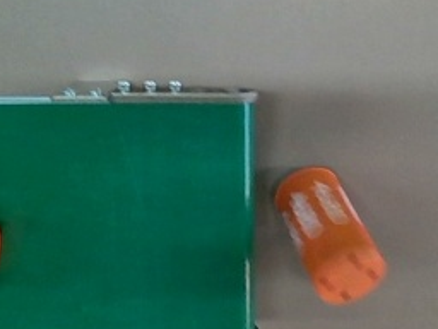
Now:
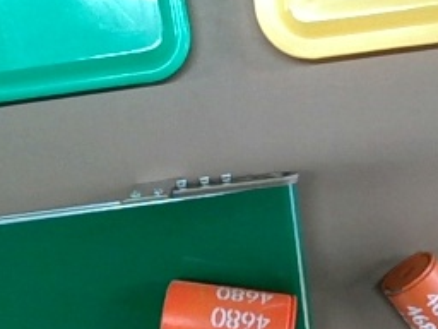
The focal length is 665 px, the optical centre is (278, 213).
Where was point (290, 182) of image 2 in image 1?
[246, 100]
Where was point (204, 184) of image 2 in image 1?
[149, 90]
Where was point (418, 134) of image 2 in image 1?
[400, 67]
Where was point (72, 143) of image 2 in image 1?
[9, 24]
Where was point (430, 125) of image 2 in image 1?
[414, 59]
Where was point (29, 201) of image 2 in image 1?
out of view
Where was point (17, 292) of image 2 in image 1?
out of view
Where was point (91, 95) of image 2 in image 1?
out of view
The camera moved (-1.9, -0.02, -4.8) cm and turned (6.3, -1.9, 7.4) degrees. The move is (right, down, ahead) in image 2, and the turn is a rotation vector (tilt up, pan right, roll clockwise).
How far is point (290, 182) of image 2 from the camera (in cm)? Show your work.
Match in image 1: (246, 100)
Lens distortion: small
Without the rotation = (246, 100) rotated by (-6.3, 1.9, -7.4) degrees = (259, 178)
Parallax in x = 259 − 290 = -31 px
Pixels from centre = 259 − 278 = -19 px
Depth = (focal length × move right − pixels from centre × move ahead) ÷ parallax = (665 × (-1.9) − (-19) × (-4.8)) ÷ (-31) = (-1263.5 − 91.2) ÷ (-31) = -1354.7 ÷ (-31) = 43.7 cm
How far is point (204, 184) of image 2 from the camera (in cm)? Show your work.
Match in image 1: (149, 90)
Lens distortion: small
Without the rotation = (149, 90) rotated by (-6.3, 1.9, -7.4) degrees = (163, 181)
Parallax in x = 163 − 204 = -41 px
Pixels from centre = 163 − 278 = -115 px
Depth = (focal length × move right − pixels from centre × move ahead) ÷ parallax = (665 × (-1.9) − (-115) × (-4.8)) ÷ (-41) = (-1263.5 − 552) ÷ (-41) = -1815.5 ÷ (-41) = 44.3 cm
